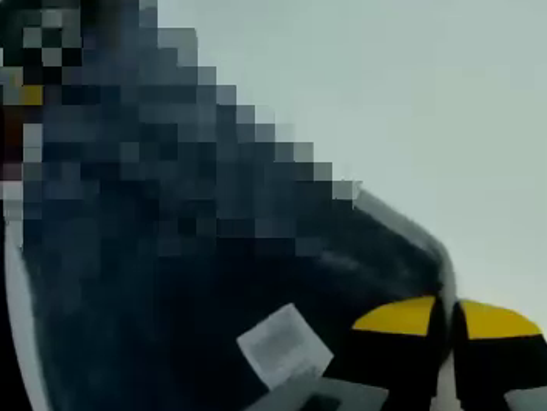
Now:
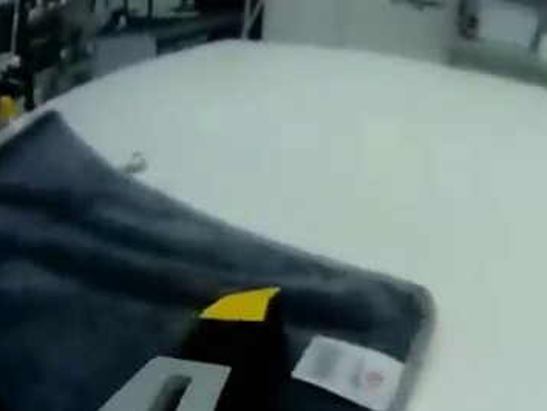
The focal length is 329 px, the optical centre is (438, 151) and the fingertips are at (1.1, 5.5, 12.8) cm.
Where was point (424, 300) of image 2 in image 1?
[442, 272]
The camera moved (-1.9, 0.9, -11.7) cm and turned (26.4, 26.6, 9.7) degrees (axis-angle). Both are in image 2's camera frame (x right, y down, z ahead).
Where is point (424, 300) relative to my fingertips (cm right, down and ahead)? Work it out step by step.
Same point in image 1: (442, 272)
Lens distortion: noticeable, but triangulation still works here
Corrected for the turn = (442, 272) rotated by (-26.4, -26.6, -9.7) degrees = (295, 546)
Parallax in y = 546 - 300 = 246 px
Pixels from centre = 546 - 151 = 395 px
Depth = (focal length · move down - pixels from centre · move ahead) / parallax = (329 · 0.9 - 395 · (-11.7)) / 246 = (296.1 - (-4621.5)) / 246 = 4917.6 / 246 = 20.0 cm
Right of the camera ≈ -0.9 cm
Down from the camera ≈ 9.8 cm
Offset = (right, down, depth) - fingertips = (-0.9, 9.8, 20.0) - (1.1, 5.5, 12.8) = (-2.0, 4.3, 7.2) cm
Between the fingers? no
